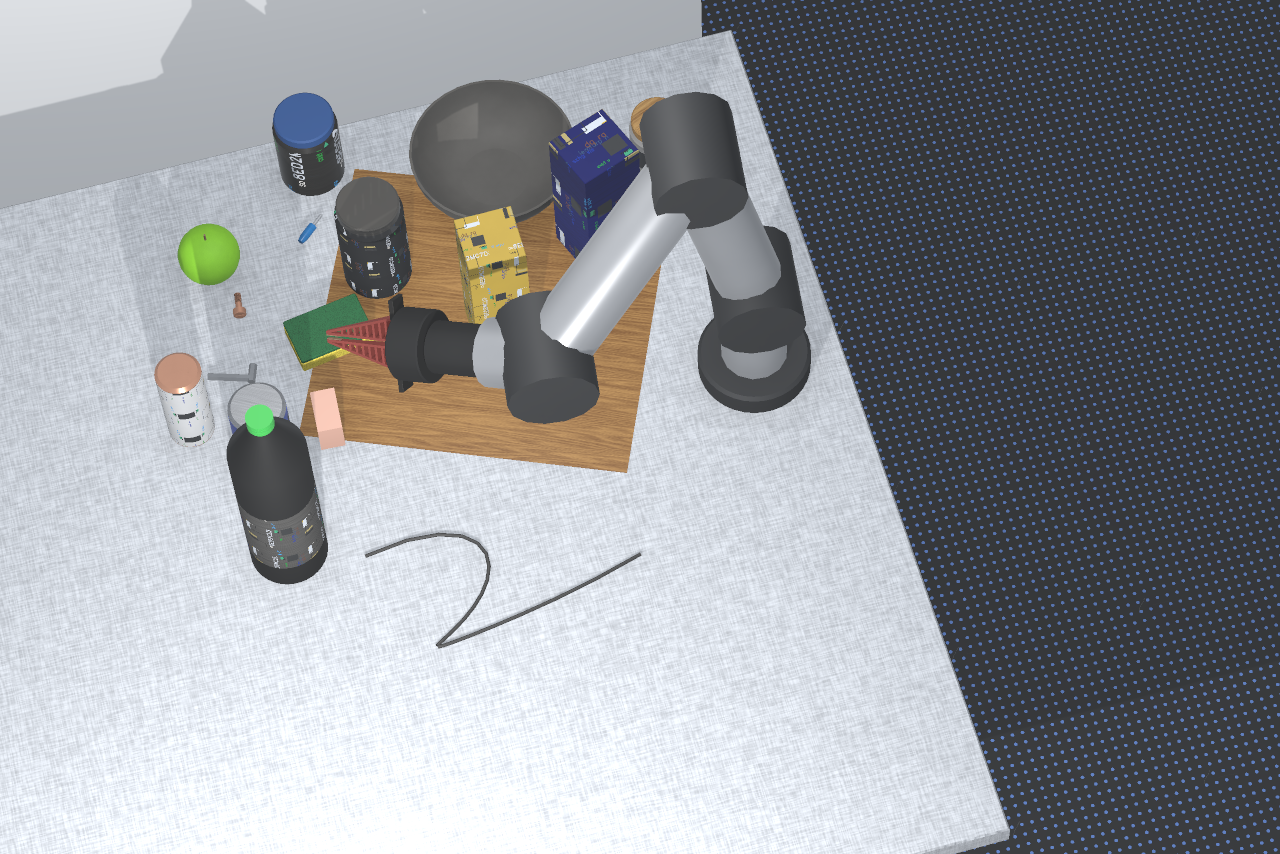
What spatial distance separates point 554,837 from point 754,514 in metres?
0.450

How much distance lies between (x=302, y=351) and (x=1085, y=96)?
168.4 cm

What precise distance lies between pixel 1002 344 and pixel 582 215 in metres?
1.253

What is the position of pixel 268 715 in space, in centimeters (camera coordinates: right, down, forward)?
(-41.0, 31.8, 435.5)

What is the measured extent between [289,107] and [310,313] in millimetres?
244

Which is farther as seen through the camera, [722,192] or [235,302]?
[235,302]

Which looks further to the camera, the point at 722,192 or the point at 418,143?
the point at 418,143

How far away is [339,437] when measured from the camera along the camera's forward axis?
4497mm

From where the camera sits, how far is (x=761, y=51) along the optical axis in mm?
5859

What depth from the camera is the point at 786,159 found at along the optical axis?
576.7cm

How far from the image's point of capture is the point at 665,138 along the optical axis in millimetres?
4116

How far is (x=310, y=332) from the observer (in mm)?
4560

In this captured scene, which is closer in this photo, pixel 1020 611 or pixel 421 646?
pixel 421 646

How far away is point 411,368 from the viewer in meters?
4.268

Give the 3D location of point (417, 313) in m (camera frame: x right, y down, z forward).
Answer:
(-0.241, -0.123, 4.276)

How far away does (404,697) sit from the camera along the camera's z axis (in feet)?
14.310

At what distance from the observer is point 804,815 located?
14.049 ft
